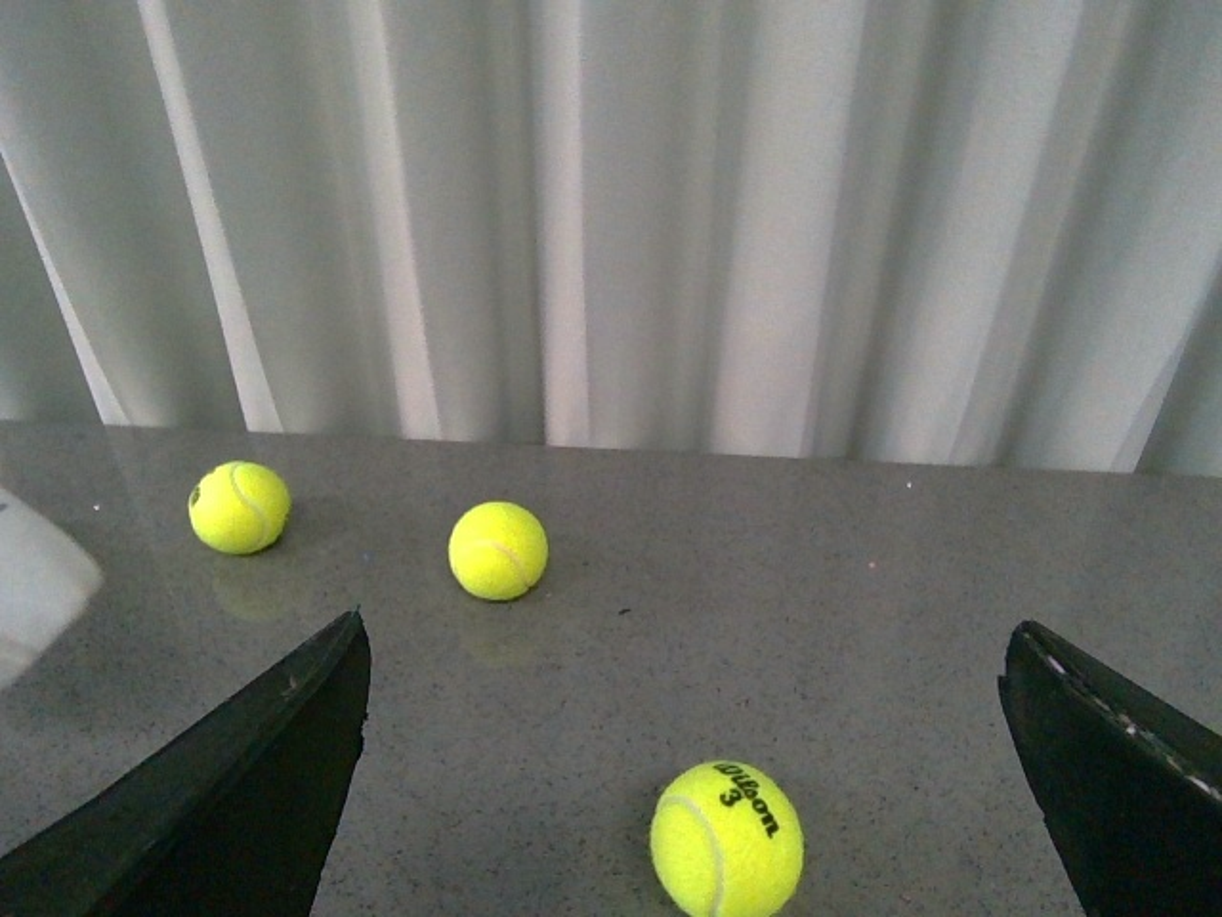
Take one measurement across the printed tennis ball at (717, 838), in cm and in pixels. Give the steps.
Physical span ≈ 6.5 cm
Edge pixels: (650, 838), (802, 838)
Span in the image = 802 - 650 = 152 px
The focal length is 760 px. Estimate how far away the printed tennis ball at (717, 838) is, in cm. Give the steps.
Depth = focal length × physical span / span in the image = 760 × 6.5 / 152 = 32.5 cm
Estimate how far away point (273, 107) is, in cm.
59.7
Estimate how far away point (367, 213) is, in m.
0.636
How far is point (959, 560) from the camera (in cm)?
58.6
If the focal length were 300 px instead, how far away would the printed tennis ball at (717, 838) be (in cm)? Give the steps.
Depth = focal length × physical span / span in the image = 300 × 6.5 / 152 = 12.8 cm
